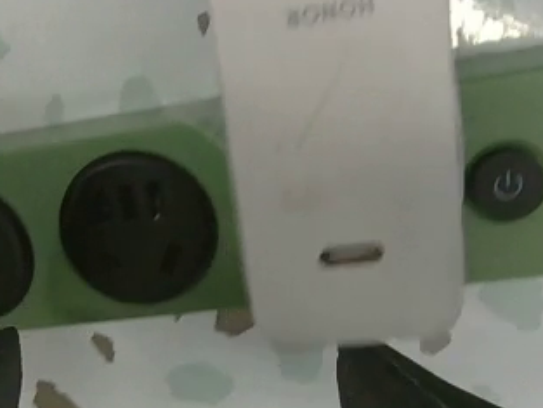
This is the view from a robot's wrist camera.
In this picture, how far from the camera is the long green plastic power strip @ <45, 254>? Answer in a sentence.
Answer:
Judging by eye, the long green plastic power strip @ <45, 254> is 156 mm from the camera.
Does the white rectangular plastic plug block @ <344, 150> fall at a range of less than 200 mm from the camera? (Y/N)
Answer:
Y
What's the depth of point <413, 56> in this frame? Tell me briefly.
Answer:
The distance between the lens and point <413, 56> is 86 mm.
nearer the camera? point <143, 21> or point <353, 98>
Answer in a sentence.
Answer:
Comparing how far point <143, 21> and point <353, 98> are from the camera, the nearer is point <353, 98>.
Please report the distance between the lens and point <307, 23>. Answer in a sentence.
Answer:
From the viewpoint of this photo, point <307, 23> is 86 mm away.
300 mm: is point <500, 360> farther than that from the camera? (Y/N)
Answer:
N
what depth is point <313, 320> at
Tell me briefly.
Answer:
The camera depth at point <313, 320> is 97 mm.
From the camera, how far is point <45, 33>? Tell me briefly.
Answer:
The range from the camera to point <45, 33> is 171 mm.
